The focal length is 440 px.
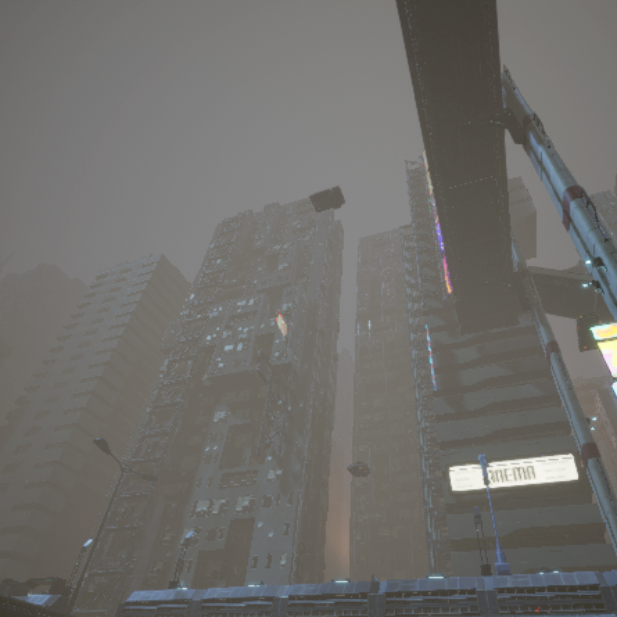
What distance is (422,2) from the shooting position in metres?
28.7

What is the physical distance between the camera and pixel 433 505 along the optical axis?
1823 inches

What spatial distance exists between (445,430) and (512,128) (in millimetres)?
26433

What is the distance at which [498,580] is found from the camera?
22.3 m

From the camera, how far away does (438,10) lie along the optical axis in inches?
1138

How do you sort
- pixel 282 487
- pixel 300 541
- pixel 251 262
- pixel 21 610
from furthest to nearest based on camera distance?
pixel 251 262 → pixel 282 487 → pixel 300 541 → pixel 21 610

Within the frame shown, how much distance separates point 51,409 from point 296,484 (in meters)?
47.0

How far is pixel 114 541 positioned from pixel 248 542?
15.7 m

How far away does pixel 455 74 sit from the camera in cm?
3114

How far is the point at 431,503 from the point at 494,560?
37.3ft

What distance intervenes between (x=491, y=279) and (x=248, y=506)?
34418 millimetres

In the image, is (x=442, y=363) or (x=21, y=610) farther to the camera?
(x=442, y=363)

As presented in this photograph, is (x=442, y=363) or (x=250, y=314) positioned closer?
(x=442, y=363)

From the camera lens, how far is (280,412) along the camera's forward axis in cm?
5423

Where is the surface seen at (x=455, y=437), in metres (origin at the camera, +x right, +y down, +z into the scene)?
(14.04, 12.39, 40.40)

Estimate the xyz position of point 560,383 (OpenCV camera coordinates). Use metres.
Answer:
(18.66, 5.61, 31.11)

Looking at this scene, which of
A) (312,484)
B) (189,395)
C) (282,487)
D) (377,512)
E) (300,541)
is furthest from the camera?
(377,512)

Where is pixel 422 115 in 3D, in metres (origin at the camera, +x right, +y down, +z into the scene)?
(8.62, -14.22, 33.93)

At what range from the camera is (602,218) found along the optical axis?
172ft

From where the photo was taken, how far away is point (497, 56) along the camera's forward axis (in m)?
30.8

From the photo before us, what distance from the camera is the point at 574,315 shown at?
138ft

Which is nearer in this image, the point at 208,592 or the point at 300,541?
the point at 208,592

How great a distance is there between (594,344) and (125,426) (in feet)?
230
